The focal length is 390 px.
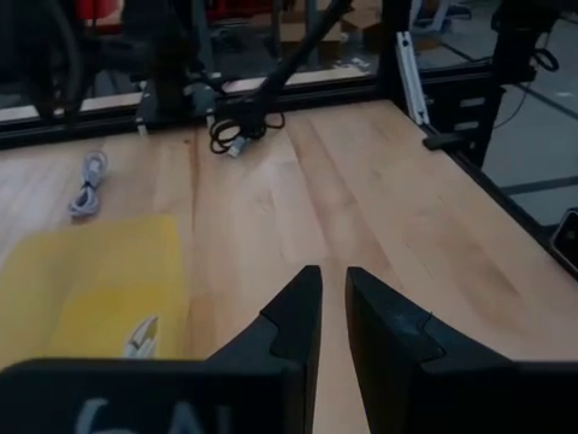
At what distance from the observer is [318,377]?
28.4cm

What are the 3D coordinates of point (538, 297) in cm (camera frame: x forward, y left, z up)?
(32.8, -21.8, -7.0)

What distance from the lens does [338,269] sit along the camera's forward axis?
1.215 feet

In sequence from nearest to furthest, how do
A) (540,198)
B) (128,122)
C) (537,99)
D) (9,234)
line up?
(9,234) < (128,122) < (540,198) < (537,99)

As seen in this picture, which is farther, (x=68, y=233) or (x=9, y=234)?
(x=9, y=234)

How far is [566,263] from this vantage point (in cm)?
34.2

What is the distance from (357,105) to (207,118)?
0.257 m

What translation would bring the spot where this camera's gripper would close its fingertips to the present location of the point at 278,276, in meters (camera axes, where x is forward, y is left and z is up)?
(0.259, 0.023, -0.036)

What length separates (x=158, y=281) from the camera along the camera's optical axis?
1.213 ft

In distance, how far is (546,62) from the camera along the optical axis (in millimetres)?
734

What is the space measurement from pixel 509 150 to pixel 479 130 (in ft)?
6.185

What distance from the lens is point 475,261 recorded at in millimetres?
367

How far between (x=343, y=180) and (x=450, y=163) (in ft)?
0.488

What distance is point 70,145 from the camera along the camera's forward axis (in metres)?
0.618

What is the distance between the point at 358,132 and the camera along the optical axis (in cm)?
59.9

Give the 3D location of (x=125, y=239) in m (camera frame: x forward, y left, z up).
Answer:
(0.342, 0.141, -0.019)

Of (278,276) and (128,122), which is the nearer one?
(278,276)

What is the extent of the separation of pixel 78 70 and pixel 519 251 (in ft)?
1.470

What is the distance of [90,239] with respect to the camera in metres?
0.338

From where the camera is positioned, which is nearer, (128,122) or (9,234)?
(9,234)

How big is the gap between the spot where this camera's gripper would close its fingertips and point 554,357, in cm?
26.9

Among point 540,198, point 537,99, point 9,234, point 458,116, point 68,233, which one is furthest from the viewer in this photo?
point 537,99

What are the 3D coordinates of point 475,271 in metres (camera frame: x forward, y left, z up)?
(0.356, -0.174, -0.051)

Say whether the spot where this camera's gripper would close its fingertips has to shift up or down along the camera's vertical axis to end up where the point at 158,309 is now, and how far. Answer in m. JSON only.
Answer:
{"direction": "down", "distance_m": 0.060}

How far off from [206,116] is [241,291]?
38.2 centimetres

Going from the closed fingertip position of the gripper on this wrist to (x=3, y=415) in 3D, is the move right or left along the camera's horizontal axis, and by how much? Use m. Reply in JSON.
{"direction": "left", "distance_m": 0.040}

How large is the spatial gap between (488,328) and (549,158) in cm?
241.9
